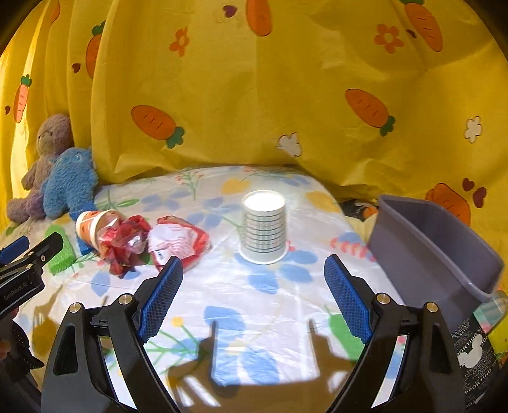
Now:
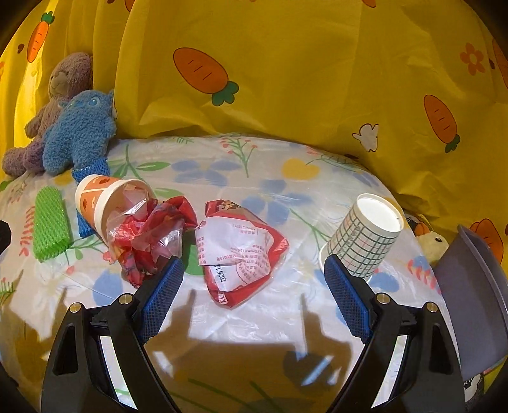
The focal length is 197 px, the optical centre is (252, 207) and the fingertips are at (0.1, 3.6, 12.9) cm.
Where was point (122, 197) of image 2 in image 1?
[105, 219]
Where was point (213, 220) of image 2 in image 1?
[157, 226]
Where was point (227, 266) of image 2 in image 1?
[163, 250]
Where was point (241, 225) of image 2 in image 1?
[172, 227]
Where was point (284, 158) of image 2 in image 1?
[224, 179]
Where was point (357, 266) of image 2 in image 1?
[256, 243]
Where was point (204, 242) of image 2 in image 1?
[151, 238]
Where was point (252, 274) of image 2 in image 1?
[177, 252]
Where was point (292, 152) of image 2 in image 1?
[231, 174]
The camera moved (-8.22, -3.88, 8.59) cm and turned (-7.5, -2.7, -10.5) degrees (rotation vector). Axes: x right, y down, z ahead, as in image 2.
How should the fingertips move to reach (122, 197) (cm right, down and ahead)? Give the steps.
In image 1: (105, 219)
Lens distortion: too large to triangulate
Estimated depth ~ 13.7 cm
Right of the camera ~ -10.8 cm
Down from the camera ~ -0.9 cm
Offset = (right, down, depth) - fingertips = (-10.8, -0.9, 13.7) - (0.1, 3.6, 12.9) = (-10.9, -4.5, 0.8) cm
Is that point where the fingertips would close? no
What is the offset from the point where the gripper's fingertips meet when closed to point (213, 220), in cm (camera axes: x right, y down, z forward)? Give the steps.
In image 1: (157, 226)
Lens distortion: too large to triangulate
Estimated depth ~ 15.5 cm
Right of the camera = (x - centre x) * depth / focal length = (213 - 252) * 15.5 / 197 = -3.1 cm
Down from the camera = (y - centre y) * depth / focal length = (220 - 207) * 15.5 / 197 = 1.0 cm
Offset = (right, down, depth) - fingertips = (-3.1, 1.0, 15.5) - (0.1, 3.6, 12.9) = (-3.2, -2.6, 2.6) cm
Is that point where the fingertips would close? no
